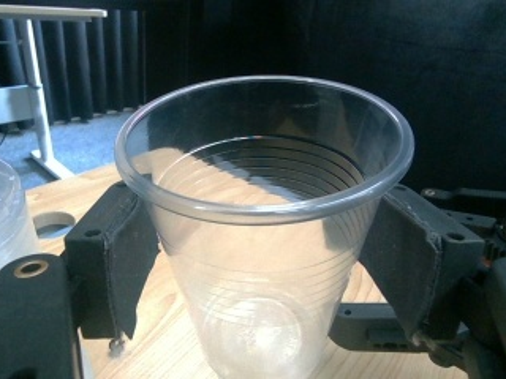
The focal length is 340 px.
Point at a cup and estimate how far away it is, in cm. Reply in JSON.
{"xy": [263, 160], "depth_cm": 14.0}
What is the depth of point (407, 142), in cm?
7.5
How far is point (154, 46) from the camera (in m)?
1.48
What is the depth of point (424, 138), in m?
1.01
